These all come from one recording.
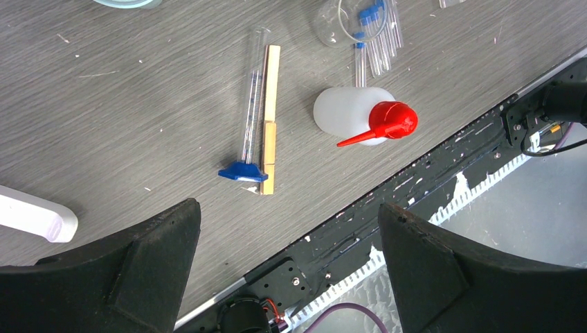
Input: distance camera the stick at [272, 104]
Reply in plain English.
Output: Looks like 35.3 centimetres.
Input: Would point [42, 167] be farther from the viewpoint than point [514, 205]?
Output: No
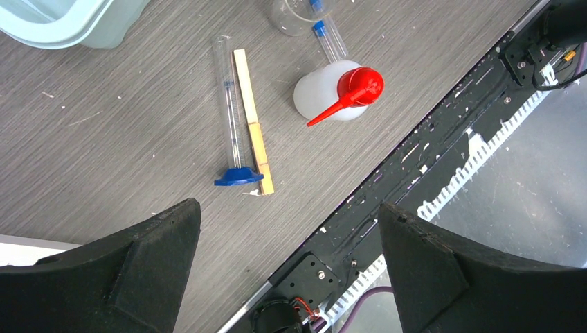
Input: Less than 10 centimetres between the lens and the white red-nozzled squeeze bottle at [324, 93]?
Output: No
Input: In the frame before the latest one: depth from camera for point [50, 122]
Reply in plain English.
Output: Roughly 29.5 centimetres from the viewpoint.
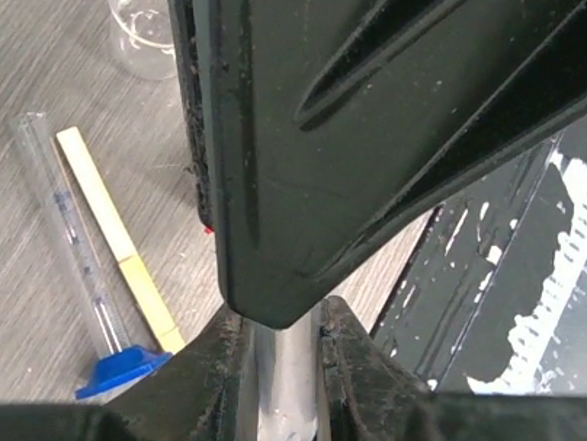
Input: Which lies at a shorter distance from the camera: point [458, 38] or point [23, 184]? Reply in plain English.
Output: Point [458, 38], by the look of it.
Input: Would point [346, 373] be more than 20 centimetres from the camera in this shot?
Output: No
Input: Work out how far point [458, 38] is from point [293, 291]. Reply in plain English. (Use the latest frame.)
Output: About 4.1 centimetres apart.
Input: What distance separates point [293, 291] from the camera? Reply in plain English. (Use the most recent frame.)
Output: Close to 9.2 centimetres.
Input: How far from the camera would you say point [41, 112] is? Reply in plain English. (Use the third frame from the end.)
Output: I'd say 29.0 centimetres.
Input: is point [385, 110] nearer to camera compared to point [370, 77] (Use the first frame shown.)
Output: Yes
